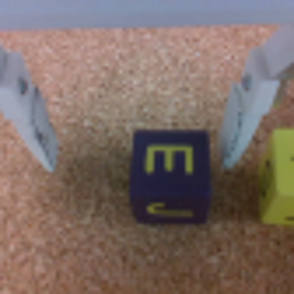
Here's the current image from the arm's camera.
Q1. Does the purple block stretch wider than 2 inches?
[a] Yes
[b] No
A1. [b]

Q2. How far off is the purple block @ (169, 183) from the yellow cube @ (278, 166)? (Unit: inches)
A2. 2 inches

